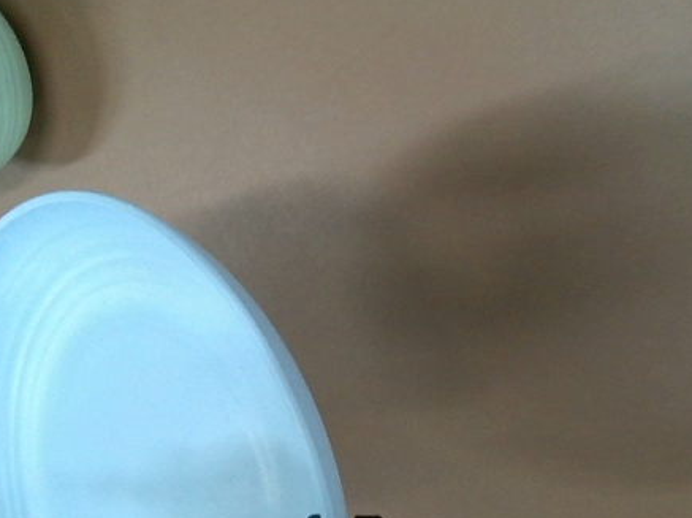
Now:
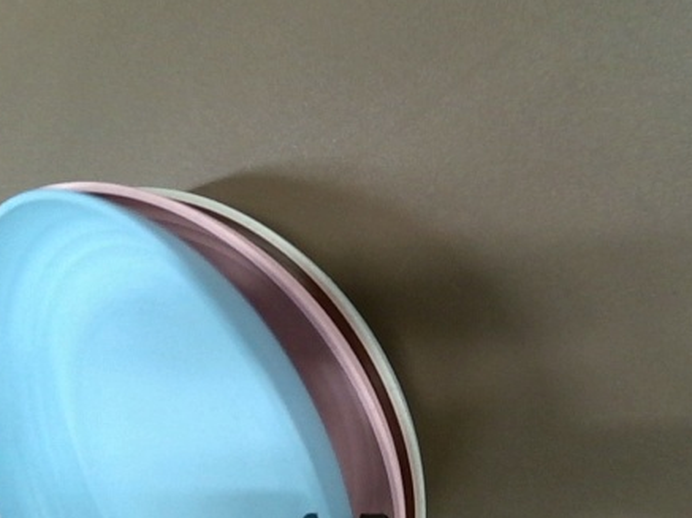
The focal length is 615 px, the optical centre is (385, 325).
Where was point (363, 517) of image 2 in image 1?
on the gripper
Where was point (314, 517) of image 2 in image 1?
on the gripper
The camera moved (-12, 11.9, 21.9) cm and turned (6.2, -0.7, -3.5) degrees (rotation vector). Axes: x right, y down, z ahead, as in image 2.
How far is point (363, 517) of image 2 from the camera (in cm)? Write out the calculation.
Same point in image 1: it moves with the camera, so can't triangulate
Estimated depth ≈ 15.5 cm
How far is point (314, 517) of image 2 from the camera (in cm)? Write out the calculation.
Same point in image 1: it moves with the camera, so can't triangulate
Estimated depth ≈ 15.8 cm
